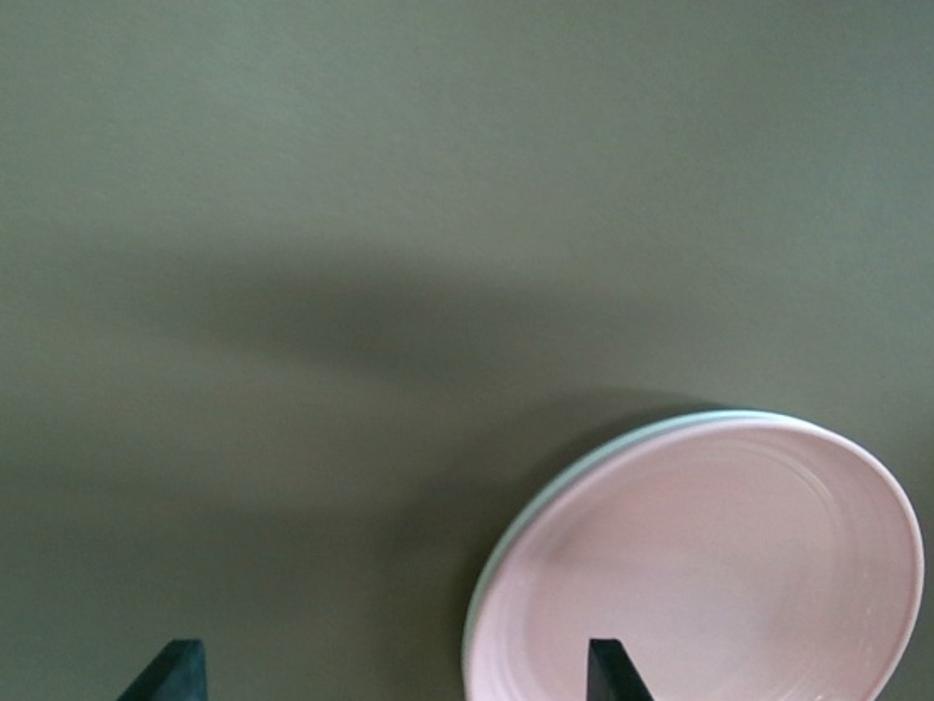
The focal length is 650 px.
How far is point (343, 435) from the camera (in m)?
0.250
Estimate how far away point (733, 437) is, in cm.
25.1
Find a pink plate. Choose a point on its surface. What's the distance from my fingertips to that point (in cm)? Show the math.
Where the fingertips would meet: at (398, 654), depth ≈ 16.4 cm
Pink plate: at (720, 588), depth ≈ 28.0 cm
Ahead = object depth - fingertip depth = 28.0 - 16.4 = 11.6 cm
Right of the fingertips ≈ 13.3 cm
Down from the fingertips ≈ 1.6 cm
Straight-line distance = √(ahead² + right² + down²) = √(11.6² + 13.3² + 1.6²) = 17.7 cm
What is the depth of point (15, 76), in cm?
19.9
